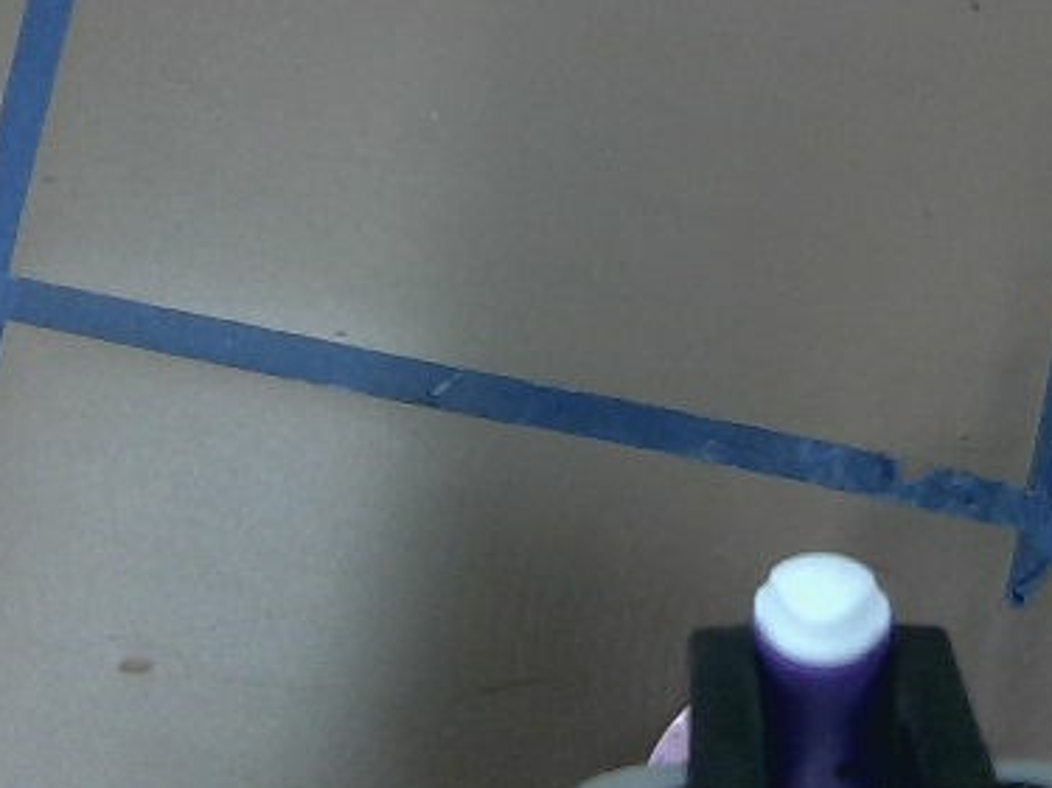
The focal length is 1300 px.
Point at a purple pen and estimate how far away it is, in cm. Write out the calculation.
Location: (817, 604)
Edge pixels: (770, 731), (882, 731)
Apparent span = 882 - 770 = 112 px
True span ≈ 1.2 cm
Depth = focal length × true span / apparent span = 1300 × 1.2 / 112 = 13.9 cm
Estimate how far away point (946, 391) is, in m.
0.29
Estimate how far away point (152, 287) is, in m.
0.29
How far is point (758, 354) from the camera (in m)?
0.29
